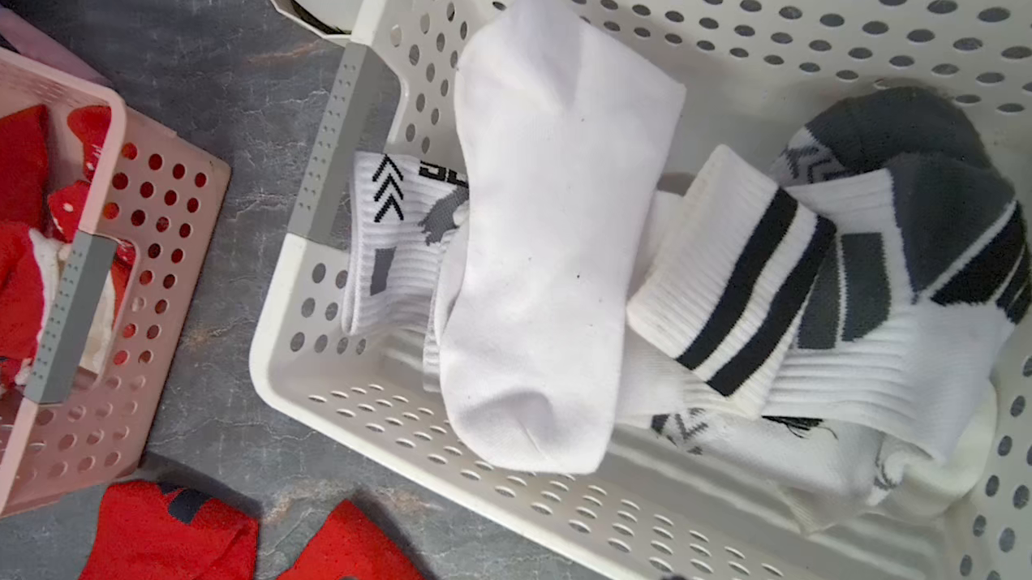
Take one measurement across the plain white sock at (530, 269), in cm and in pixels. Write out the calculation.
Real size ≈ 16.1 cm
Endpoints: (489, 460), (584, 22)
Size in pixels = sqrt((584 - 489)^2 + (460 - 22)^2) = 448 px
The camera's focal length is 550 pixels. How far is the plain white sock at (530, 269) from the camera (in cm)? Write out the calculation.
Depth = focal length * real size / size in pixels = 550 * 16.1 / 448 = 19.8 cm
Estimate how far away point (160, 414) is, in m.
0.337
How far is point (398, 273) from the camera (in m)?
0.267
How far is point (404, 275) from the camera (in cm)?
26.9
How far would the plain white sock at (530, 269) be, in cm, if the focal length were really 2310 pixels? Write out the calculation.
Depth = focal length * real size / size in pixels = 2310 * 16.1 / 448 = 83.0 cm
